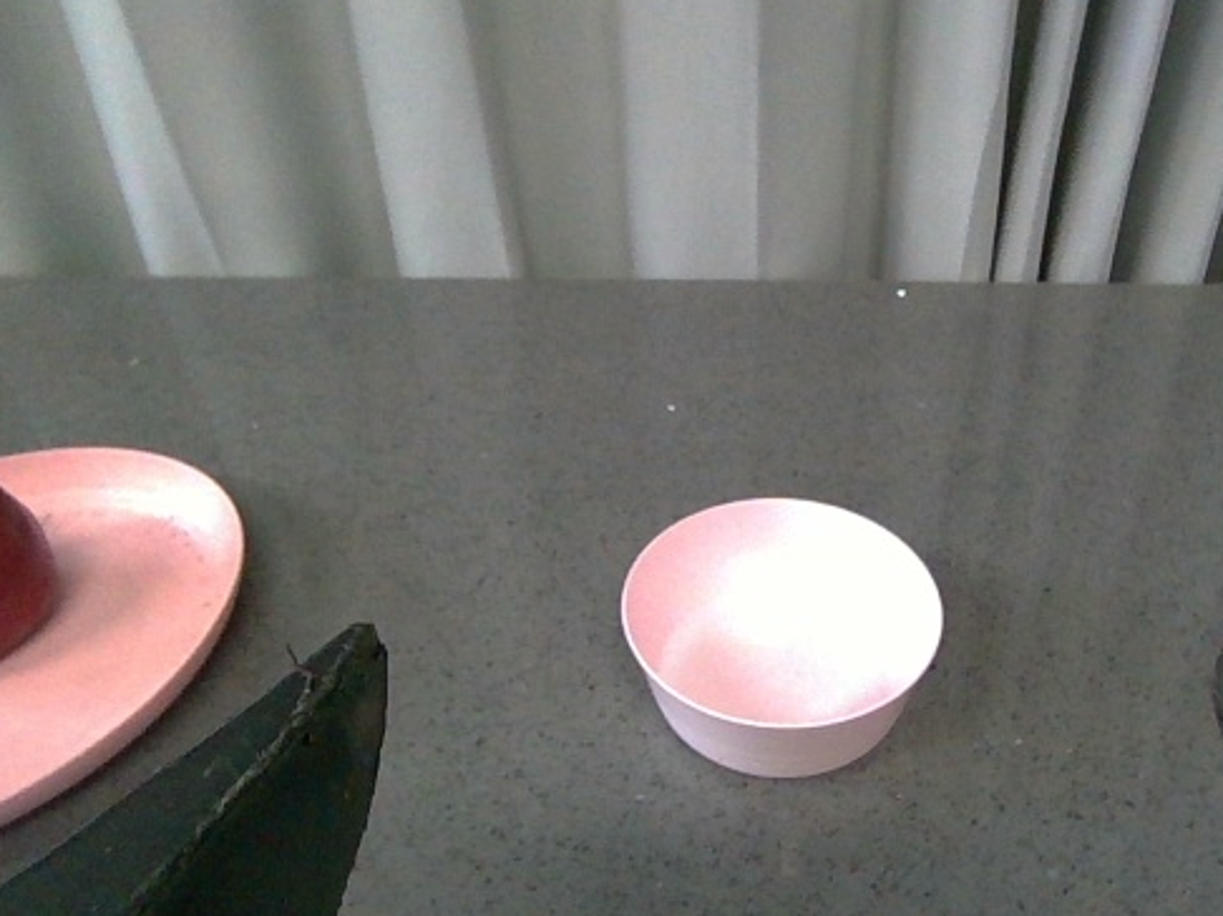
Query: I'm wondering whether the bowl seen at 781,637 is less wide than 20 centimeters.
Result: yes
Query: Please tell me the depth of the bowl seen at 781,637 as seen from the camera. [cm] Number only.
Result: 42.4
Query: depth of the plate seen at 124,595
[cm] Number only.
Result: 43.7
